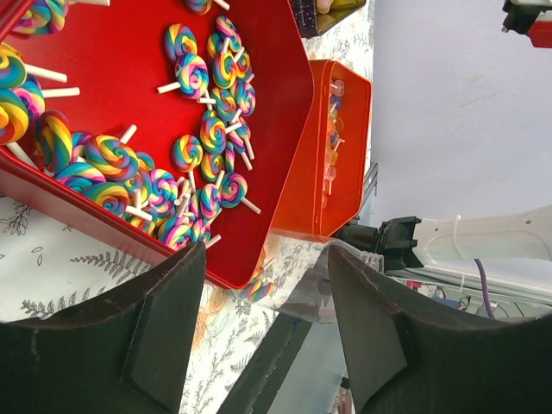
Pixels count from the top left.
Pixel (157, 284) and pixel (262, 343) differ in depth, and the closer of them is pixel (157, 284).
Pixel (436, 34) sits 66 cm from the camera.
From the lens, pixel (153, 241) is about 15 cm away.
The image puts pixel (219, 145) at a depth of 25 cm.
